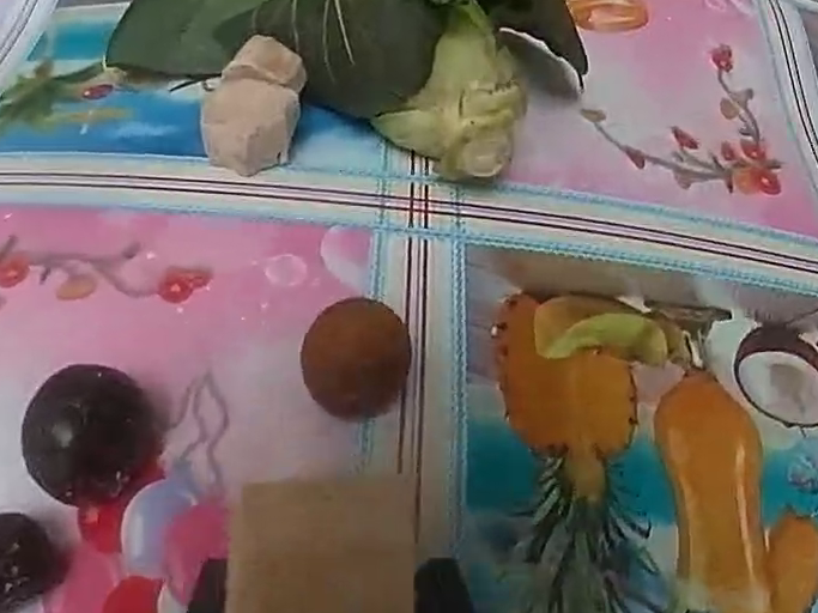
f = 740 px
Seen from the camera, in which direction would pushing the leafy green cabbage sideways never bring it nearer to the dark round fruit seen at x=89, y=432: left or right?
Right
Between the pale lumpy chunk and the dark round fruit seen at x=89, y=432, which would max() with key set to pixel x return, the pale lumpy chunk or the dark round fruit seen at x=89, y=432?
The pale lumpy chunk
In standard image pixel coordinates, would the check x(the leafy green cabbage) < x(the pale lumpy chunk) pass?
No
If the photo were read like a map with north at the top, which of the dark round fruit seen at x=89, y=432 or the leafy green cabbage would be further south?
The dark round fruit
